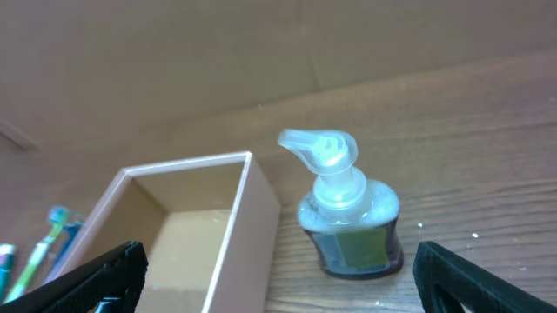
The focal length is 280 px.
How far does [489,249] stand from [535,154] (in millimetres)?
133

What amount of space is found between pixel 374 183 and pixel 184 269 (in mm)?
260

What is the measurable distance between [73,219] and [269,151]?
0.380 meters

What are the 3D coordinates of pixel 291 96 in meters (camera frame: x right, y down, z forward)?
(0.030, -0.116, 0.556)

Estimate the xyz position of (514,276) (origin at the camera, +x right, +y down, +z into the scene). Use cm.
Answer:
(20.4, 10.4, 23.8)

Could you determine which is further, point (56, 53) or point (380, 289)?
point (56, 53)

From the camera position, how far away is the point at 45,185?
634 millimetres

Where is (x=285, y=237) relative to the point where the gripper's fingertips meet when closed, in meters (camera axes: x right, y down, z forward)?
(0.012, 0.064, 0.244)

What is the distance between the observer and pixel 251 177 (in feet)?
0.988

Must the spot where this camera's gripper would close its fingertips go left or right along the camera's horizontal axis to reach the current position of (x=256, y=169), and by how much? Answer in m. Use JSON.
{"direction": "left", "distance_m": 0.022}

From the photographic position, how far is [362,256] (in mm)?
241

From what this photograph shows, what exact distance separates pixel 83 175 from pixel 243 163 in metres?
0.478

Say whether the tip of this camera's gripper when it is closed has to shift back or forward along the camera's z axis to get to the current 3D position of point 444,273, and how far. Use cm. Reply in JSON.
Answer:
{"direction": "back", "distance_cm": 1.8}

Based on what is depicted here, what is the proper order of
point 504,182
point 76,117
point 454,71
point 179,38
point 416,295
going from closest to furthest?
point 416,295 → point 504,182 → point 454,71 → point 179,38 → point 76,117

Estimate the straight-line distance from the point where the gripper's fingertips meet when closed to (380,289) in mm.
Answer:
219

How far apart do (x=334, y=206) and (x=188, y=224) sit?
0.266 m

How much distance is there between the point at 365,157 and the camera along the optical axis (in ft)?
1.263

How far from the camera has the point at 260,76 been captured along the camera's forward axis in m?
0.534

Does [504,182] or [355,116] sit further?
[355,116]

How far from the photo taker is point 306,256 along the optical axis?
1.029 feet

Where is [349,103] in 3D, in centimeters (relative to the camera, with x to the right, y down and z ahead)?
(12.5, -8.7, 47.8)

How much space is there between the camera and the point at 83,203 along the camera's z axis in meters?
0.533

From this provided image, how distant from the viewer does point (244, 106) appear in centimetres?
58.8

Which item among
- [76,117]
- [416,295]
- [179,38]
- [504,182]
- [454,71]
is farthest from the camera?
[76,117]

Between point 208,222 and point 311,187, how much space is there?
0.495 ft

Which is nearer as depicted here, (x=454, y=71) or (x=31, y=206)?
(x=454, y=71)

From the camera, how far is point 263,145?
47.7cm
